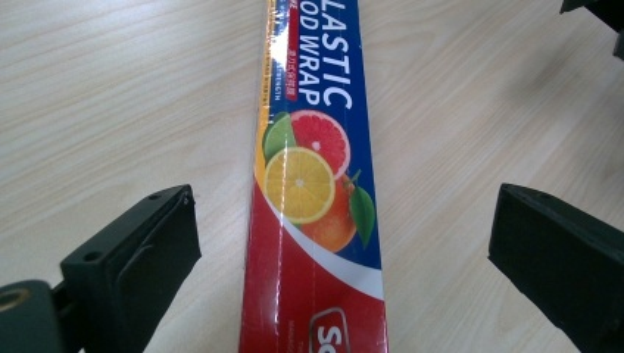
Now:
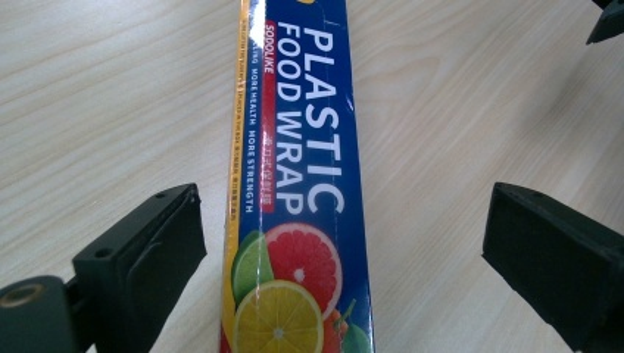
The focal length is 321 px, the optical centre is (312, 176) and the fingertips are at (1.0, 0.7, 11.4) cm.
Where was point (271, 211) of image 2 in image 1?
[294, 99]
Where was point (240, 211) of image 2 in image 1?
[270, 98]
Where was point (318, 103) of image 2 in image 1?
[332, 33]
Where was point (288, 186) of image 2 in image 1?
[307, 85]
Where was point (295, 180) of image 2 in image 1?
[313, 81]
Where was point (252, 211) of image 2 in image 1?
[279, 99]
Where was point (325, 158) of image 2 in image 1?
[337, 70]
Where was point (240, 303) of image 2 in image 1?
[270, 160]
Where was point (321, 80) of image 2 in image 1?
[334, 18]
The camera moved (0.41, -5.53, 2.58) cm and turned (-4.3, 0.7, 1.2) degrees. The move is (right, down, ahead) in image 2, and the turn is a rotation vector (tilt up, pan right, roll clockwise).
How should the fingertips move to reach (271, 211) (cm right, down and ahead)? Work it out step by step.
In image 1: (294, 99)
Lens distortion: small
Corrected for the turn = (294, 99) rotated by (4.3, -0.7, -1.2) degrees = (288, 73)
Disparity in y = 73 − 211 = -138 px
Pixels from centre = 73 − 176 = -103 px
Depth = (focal length × move down − pixels from centre × move ahead) / disparity = (321 × (-5.53) − (-103) × 2.58) / (-138) = (-1775.13 − (-265.74)) / (-138) = -1509.39 / (-138) = 10.9 cm
Right of the camera = (x − centre x) × depth / focal length = (271 − 312) × 10.9 / 321 = -1.4 cm
Down from the camera = (y − centre y) × depth / focal length = (211 − 176) × 10.9 / 321 = 1.2 cm
Offset = (right, down, depth) − fingertips = (-1.4, 1.2, 10.9) − (1.0, 0.7, 11.4) = (-2.4, 0.5, -0.5) cm
If I closed now, would that point be between the fingertips? maybe
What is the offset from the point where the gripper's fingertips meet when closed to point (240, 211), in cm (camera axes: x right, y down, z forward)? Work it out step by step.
In image 1: (270, 98)
Lens distortion: small
Corrected for the turn = (270, 98) rotated by (4.3, -0.7, -1.2) degrees = (263, 73)
Disparity in y = 73 − 211 = -138 px
Pixels from centre = 73 − 176 = -103 px
Depth = (focal length × move down − pixels from centre × move ahead) / disparity = (321 × (-5.53) − (-103) × 2.58) / (-138) = (-1775.13 − (-265.74)) / (-138) = -1509.39 / (-138) = 10.9 cm
Right of the camera = (x − centre x) × depth / focal length = (240 − 312) × 10.9 / 321 = -2.4 cm
Down from the camera = (y − centre y) × depth / focal length = (211 − 176) × 10.9 / 321 = 1.2 cm
Offset = (right, down, depth) − fingertips = (-2.4, 1.2, 10.9) − (1.0, 0.7, 11.4) = (-3.4, 0.5, -0.5) cm
If I closed now, would that point be between the fingertips? maybe
